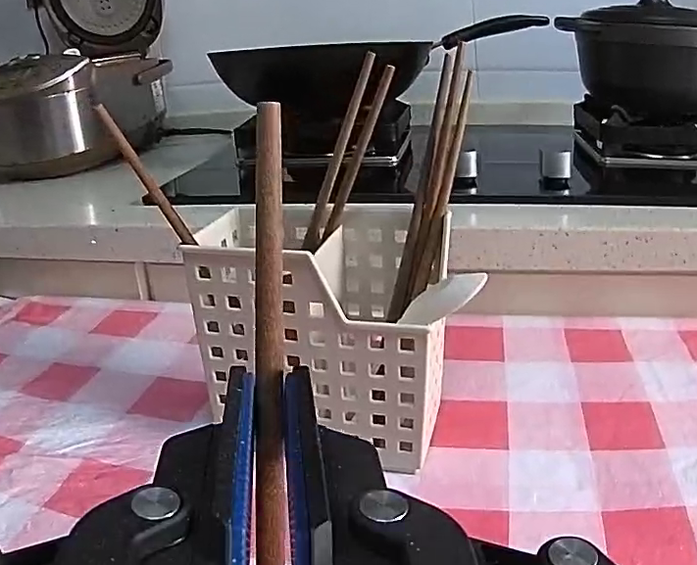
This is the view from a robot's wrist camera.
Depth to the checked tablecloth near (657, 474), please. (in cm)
33.8
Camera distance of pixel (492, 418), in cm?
41.5
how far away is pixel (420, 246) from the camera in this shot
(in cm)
36.9
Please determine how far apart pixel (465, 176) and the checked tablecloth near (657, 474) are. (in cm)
36.3
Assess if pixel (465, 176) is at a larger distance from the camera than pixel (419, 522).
Yes.
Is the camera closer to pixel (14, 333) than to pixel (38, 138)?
Yes.
